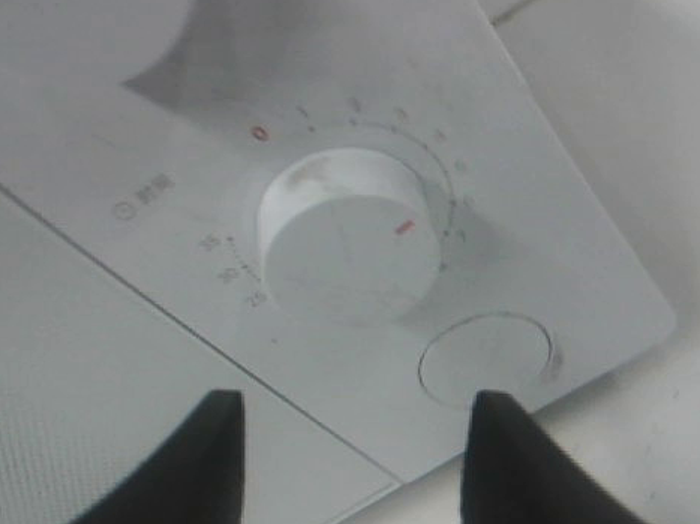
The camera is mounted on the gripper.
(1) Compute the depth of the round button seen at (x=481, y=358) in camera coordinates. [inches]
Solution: 7.6
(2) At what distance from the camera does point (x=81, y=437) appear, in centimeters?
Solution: 19.2
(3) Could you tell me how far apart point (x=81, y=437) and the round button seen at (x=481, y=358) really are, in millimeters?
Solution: 104
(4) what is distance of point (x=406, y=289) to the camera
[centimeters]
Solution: 15.4
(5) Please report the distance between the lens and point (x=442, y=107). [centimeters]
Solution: 14.8
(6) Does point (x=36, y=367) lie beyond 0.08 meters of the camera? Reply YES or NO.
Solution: YES
